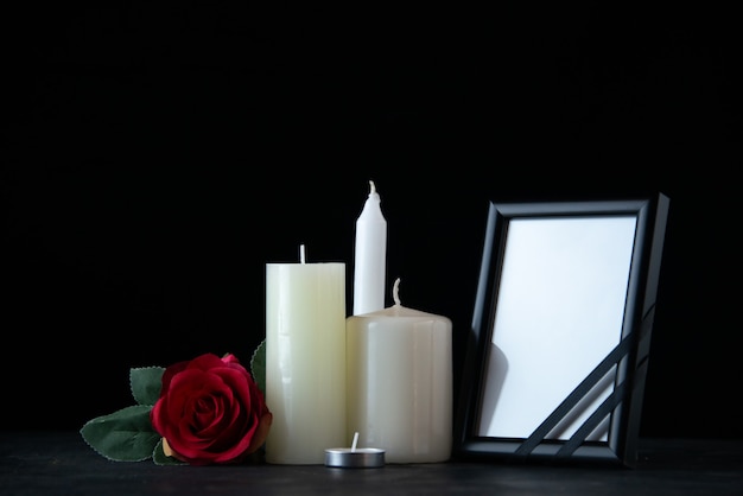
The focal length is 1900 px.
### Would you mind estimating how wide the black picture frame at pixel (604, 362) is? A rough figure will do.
Edge to edge, the black picture frame at pixel (604, 362) spans 0.1 metres.

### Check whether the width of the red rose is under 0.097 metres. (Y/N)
Y

